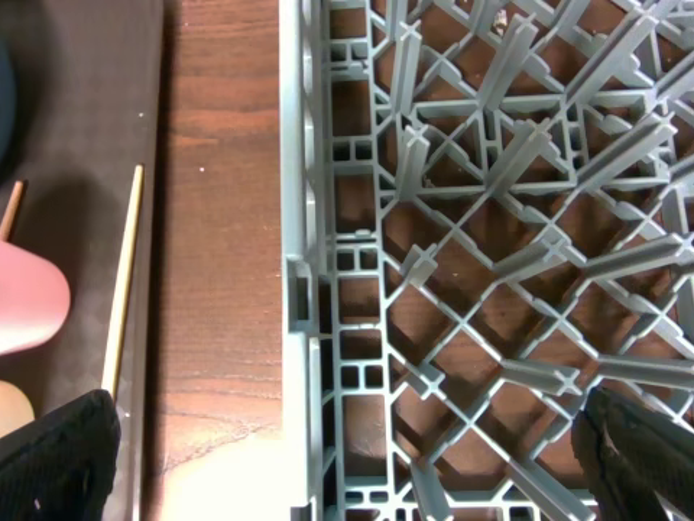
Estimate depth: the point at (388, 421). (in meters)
0.260 m

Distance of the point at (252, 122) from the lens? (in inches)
12.2 in

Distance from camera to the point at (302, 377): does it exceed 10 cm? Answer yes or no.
yes

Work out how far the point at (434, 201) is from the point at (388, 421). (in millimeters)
131 mm

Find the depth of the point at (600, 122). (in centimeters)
28.0 cm

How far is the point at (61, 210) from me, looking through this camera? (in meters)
0.304 m

